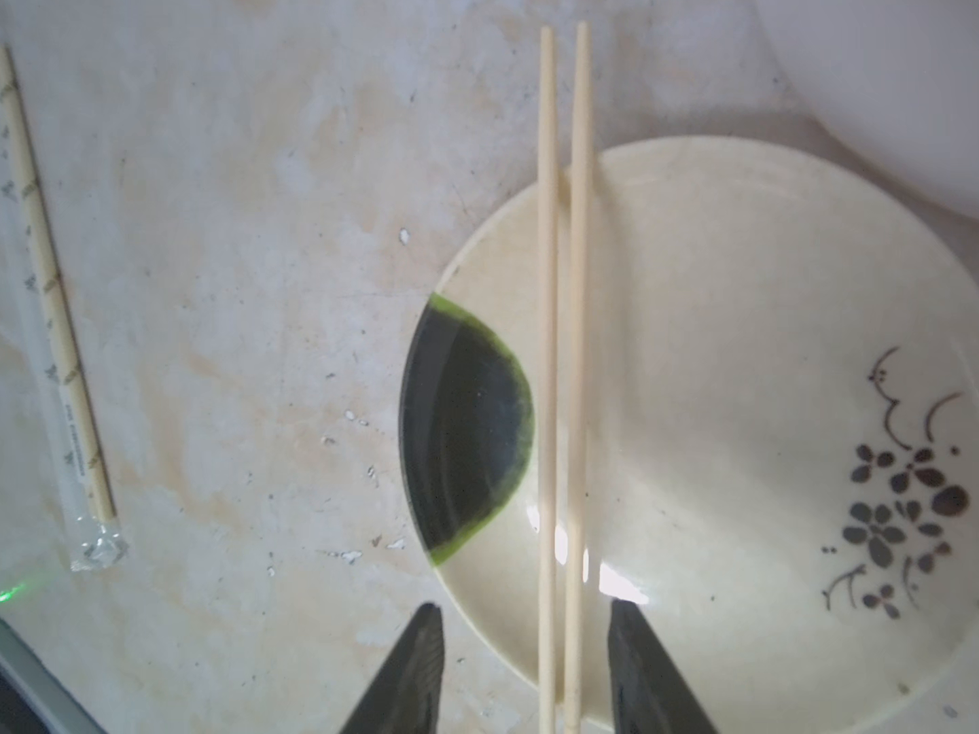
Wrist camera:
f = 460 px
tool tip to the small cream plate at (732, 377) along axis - 43 millimetres
